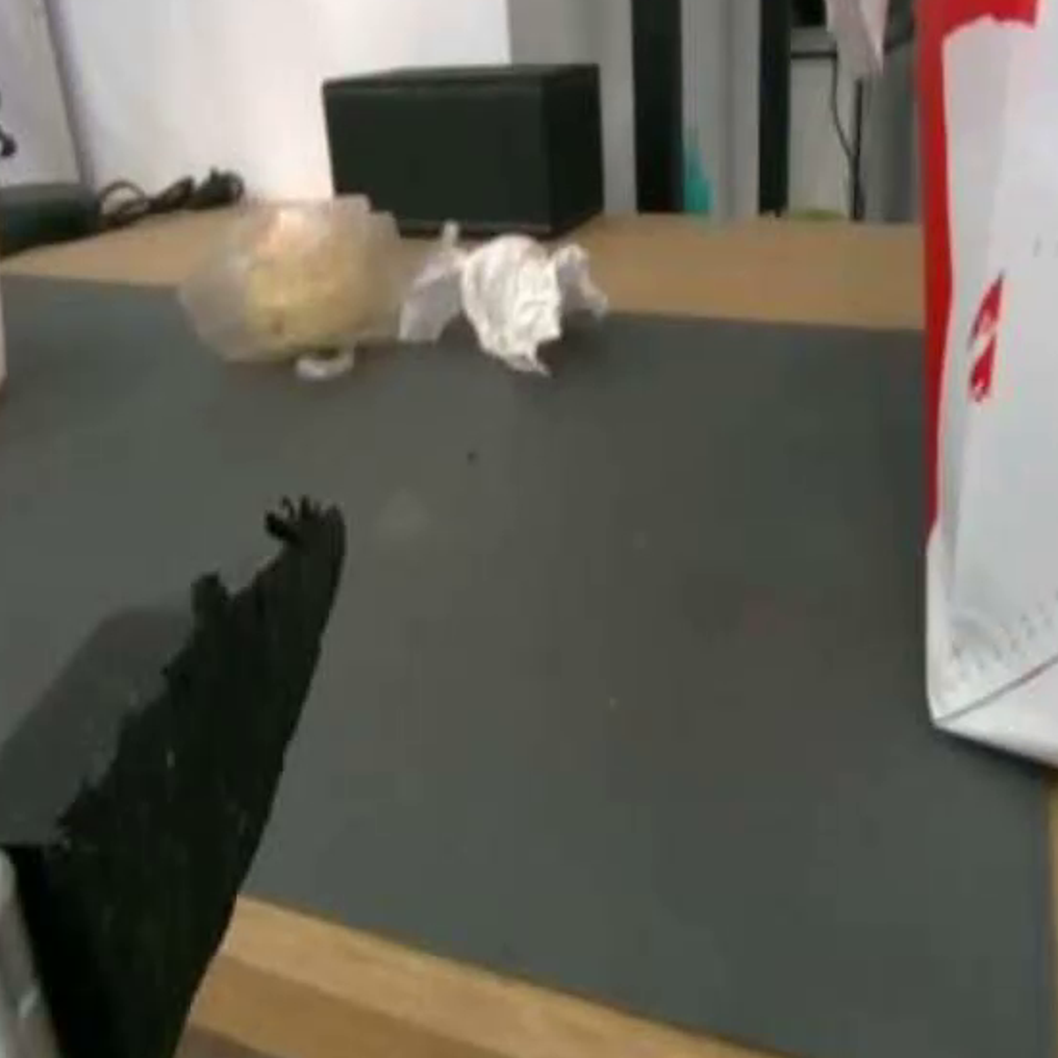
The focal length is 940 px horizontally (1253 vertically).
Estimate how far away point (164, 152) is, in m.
1.00
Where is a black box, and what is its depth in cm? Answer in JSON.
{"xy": [489, 149], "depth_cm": 73.4}
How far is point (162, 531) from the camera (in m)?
0.36
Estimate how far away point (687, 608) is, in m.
0.30
